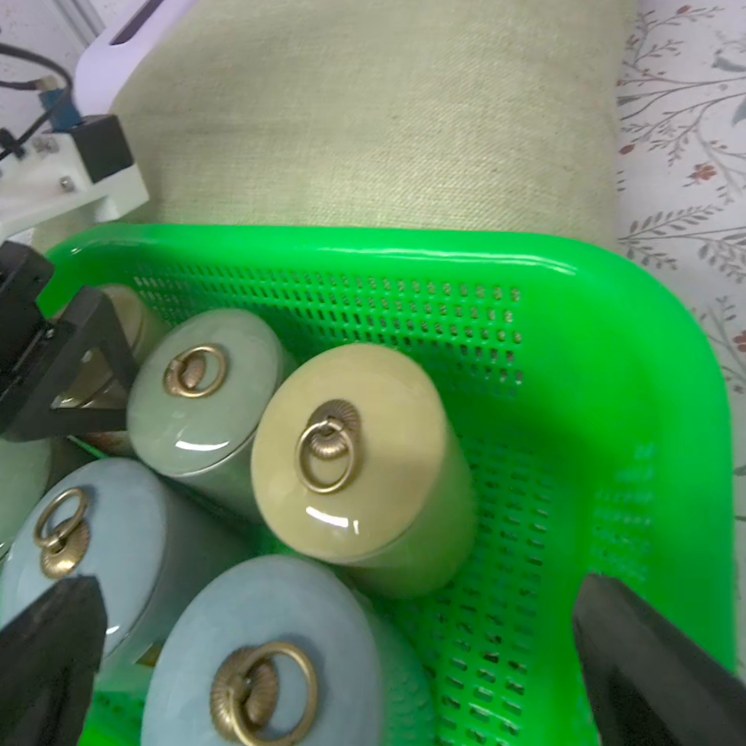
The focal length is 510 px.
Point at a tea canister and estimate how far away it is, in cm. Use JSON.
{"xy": [361, 475], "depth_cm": 17.4}
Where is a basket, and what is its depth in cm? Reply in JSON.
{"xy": [565, 355], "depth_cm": 21.9}
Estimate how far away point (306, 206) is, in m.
0.263
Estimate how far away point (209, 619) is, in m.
0.169
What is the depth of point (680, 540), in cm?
13.9
